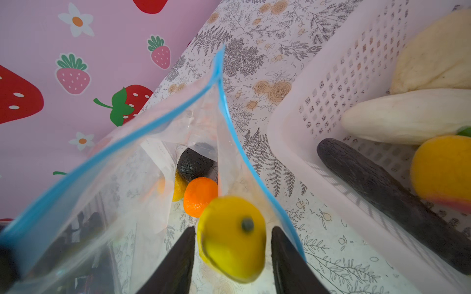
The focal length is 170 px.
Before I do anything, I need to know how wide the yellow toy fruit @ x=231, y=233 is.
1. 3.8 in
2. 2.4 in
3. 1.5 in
3
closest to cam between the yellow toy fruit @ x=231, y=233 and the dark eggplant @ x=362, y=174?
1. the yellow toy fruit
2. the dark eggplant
1
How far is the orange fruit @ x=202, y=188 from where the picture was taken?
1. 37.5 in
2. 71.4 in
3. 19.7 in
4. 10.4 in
4
